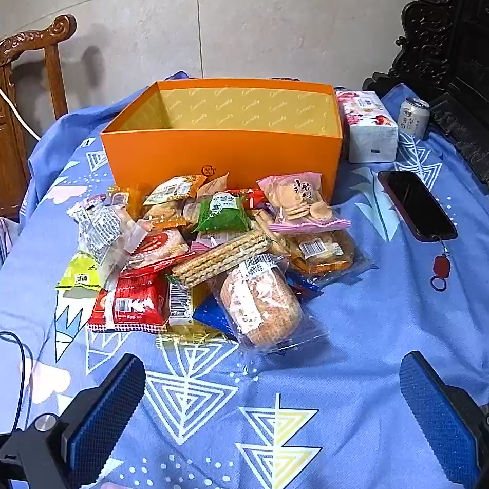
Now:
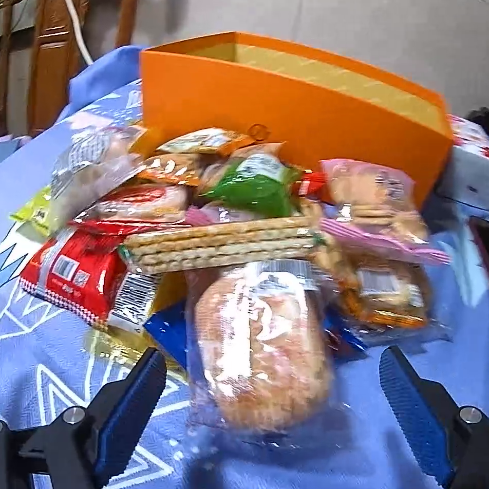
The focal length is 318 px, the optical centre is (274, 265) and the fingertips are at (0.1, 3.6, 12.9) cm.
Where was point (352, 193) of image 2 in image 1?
[281, 202]
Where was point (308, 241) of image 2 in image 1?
[265, 242]
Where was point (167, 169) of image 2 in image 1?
[160, 219]
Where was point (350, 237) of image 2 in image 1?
[287, 230]
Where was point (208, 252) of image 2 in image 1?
[218, 266]
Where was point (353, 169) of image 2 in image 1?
[279, 184]
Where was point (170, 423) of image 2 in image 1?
[225, 365]
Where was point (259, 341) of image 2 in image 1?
[258, 298]
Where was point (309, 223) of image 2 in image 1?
[263, 232]
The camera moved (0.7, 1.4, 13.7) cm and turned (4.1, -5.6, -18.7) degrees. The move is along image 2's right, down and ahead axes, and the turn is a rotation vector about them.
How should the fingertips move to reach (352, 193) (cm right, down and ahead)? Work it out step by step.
Match in image 1: (281, 202)
Lens distortion: small
Without the rotation = (281, 202) rotated by (-4.1, 5.6, 18.7) degrees = (328, 235)
Disparity in y = 235 - 193 = 42 px
Pixels from centre = 235 - 265 = -30 px
Depth = (focal length * move down - pixels from centre * move ahead) / disparity = (318 * 1.4 - (-30) * 13.7) / 42 = (445.2 - (-411)) / 42 = 856.2 / 42 = 20.4 cm
Right of the camera ≈ 5.2 cm
Down from the camera ≈ -4.8 cm
Offset = (right, down, depth) - fingertips = (5.2, -4.8, 20.4) - (0.1, 3.6, 12.9) = (5.1, -8.4, 7.5) cm
Is that point where the fingertips would close? no
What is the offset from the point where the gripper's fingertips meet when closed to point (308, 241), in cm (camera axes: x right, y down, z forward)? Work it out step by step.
Match in image 1: (265, 242)
Lens distortion: small
Without the rotation = (265, 242) rotated by (-4.1, 5.6, 18.7) degrees = (300, 268)
Disparity in y = 268 - 241 = 27 px
Pixels from centre = 268 - 265 = 3 px
Depth = (focal length * move down - pixels from centre * move ahead) / disparity = (318 * 1.4 - 3 * 13.7) / 27 = (445.2 - 41.1) / 27 = 404.1 / 27 = 15.0 cm
Right of the camera = (x - centre x) * depth / focal length = (308 - 274) * 15.0 / 318 = 1.6 cm
Down from the camera = (y - centre y) * depth / focal length = (241 - 265) * 15.0 / 318 = -1.1 cm
Offset = (right, down, depth) - fingertips = (1.6, -1.1, 15.0) - (0.1, 3.6, 12.9) = (1.5, -4.7, 2.1) cm
Is that point where the fingertips would close? no
